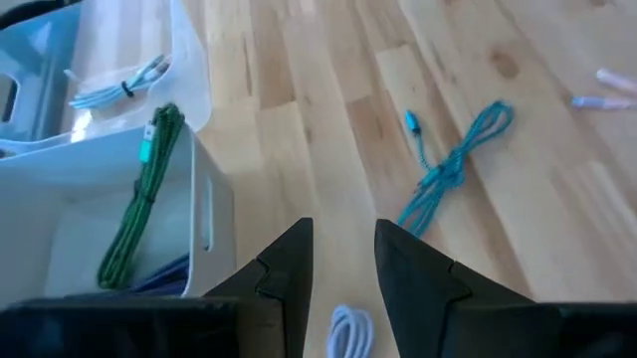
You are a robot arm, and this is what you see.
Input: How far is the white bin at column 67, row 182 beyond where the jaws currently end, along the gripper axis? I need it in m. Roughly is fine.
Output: about 0.17 meters
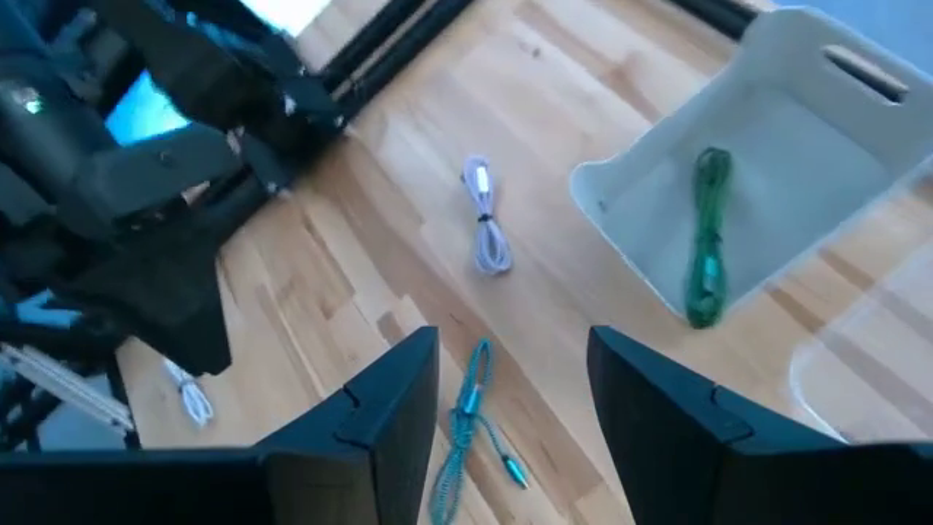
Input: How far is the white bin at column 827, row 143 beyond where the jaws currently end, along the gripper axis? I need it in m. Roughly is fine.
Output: about 0.26 meters
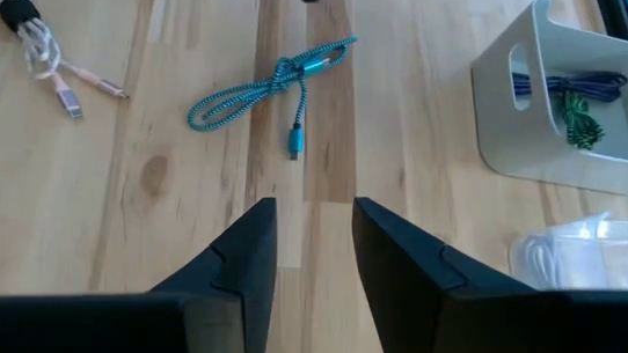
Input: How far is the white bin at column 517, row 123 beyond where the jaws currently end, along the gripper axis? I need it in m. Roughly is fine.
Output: about 0.19 meters
